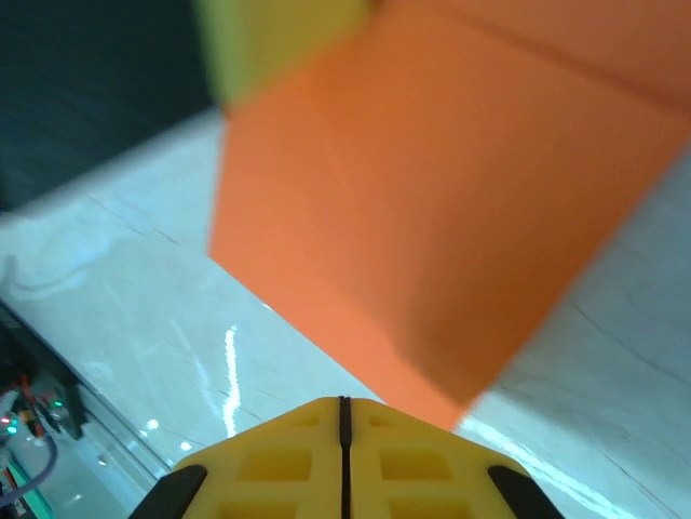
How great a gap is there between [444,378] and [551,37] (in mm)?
75

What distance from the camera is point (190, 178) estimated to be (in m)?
0.137

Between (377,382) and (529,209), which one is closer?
(529,209)

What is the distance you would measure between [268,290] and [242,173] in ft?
0.121

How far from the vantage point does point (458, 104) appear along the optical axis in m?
0.079

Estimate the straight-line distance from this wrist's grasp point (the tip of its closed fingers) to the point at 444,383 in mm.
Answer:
28

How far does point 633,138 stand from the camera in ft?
0.216

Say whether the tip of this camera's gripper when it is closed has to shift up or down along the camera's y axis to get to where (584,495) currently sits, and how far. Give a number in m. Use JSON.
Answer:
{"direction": "down", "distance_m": 0.017}

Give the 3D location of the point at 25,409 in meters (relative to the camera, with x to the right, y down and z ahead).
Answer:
(-0.266, 0.125, 0.354)

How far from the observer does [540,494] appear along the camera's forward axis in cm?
5.6

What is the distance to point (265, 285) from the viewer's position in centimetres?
13.3

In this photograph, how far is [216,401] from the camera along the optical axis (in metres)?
0.182

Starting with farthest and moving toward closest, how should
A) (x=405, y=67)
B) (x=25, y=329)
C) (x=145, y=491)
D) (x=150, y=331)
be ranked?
(x=25, y=329), (x=145, y=491), (x=150, y=331), (x=405, y=67)

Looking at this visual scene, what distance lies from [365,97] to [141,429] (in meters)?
0.248

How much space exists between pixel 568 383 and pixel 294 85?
0.291 feet

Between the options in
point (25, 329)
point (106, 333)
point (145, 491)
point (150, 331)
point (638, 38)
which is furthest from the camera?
point (25, 329)

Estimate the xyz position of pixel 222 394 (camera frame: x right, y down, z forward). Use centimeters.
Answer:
(-4.9, 5.5, 17.7)

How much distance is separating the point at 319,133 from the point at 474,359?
0.064 m

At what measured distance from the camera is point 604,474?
0.293 feet

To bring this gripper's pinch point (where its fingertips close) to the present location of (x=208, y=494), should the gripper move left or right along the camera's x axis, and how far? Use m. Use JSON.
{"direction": "left", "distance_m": 0.019}

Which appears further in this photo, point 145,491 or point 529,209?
point 145,491

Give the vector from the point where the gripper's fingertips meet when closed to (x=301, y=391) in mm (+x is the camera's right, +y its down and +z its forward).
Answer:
(-15, 9, 50)

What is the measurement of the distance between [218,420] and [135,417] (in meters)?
0.099

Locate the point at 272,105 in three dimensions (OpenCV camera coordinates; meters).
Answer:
(-0.017, -0.039, 0.105)

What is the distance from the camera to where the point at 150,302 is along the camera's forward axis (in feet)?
0.608

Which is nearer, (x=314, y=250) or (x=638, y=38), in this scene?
(x=638, y=38)

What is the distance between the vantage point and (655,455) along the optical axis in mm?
81
